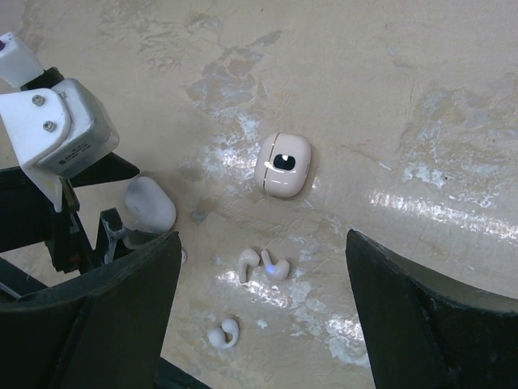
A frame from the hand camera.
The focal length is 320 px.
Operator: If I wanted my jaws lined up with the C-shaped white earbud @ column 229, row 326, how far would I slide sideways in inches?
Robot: 1.2 in to the left.
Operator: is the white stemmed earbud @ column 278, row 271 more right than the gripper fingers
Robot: Yes.
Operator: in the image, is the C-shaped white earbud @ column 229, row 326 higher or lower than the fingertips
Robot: Lower.
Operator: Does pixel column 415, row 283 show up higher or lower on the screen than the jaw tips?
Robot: Lower.
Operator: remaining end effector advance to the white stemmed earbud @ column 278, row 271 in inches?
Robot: 1.5 in.
